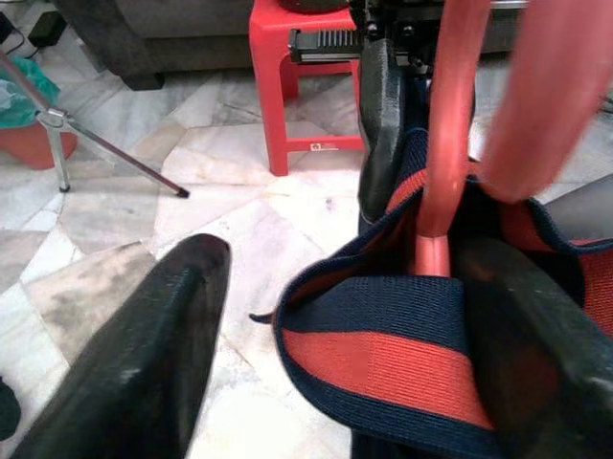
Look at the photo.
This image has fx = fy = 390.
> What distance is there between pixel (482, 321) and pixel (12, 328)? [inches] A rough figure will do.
My estimate is 46 in.
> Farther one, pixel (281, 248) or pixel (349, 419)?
Pixel (281, 248) is further.
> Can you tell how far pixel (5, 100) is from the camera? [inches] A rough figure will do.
It's about 42 in away.
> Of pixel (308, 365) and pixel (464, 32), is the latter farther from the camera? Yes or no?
no
